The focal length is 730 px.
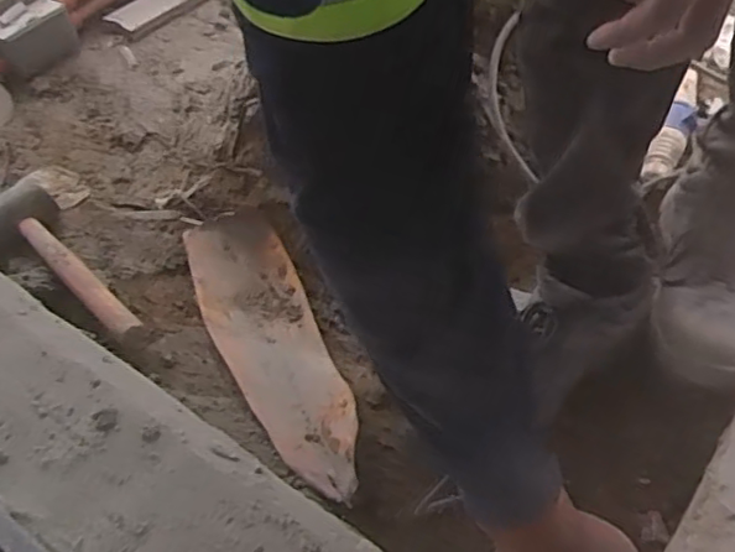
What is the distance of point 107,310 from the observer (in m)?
0.834

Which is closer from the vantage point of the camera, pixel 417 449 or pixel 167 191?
pixel 417 449

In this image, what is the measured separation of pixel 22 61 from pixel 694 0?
1.089 meters

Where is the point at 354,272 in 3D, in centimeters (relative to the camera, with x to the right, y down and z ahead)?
(-0.6, -0.1, 33.7)

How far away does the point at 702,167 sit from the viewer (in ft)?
2.531

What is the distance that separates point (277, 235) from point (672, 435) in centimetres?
51.1

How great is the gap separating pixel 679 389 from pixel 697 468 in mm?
79

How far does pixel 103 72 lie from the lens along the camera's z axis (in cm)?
120.2

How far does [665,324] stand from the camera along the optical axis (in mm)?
741

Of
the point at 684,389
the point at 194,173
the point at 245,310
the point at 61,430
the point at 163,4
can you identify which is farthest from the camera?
the point at 163,4

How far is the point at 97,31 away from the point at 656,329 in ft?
3.292

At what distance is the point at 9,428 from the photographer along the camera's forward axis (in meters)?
0.677

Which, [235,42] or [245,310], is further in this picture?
[235,42]

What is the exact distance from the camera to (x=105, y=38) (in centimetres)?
122.5

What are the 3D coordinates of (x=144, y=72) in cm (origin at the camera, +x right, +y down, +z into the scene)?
(-36.4, -33.2, 119.2)

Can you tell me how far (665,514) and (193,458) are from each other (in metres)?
0.445

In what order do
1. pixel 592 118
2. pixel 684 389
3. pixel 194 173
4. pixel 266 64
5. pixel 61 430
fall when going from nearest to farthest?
pixel 266 64
pixel 592 118
pixel 61 430
pixel 684 389
pixel 194 173

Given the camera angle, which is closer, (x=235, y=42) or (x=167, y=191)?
(x=167, y=191)

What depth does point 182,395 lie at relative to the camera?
783 mm

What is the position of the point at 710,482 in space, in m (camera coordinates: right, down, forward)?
(0.287, 0.172, 0.612)

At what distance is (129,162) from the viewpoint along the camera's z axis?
108.8 cm

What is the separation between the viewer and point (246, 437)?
2.441ft

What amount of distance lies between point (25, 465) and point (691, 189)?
71.2cm
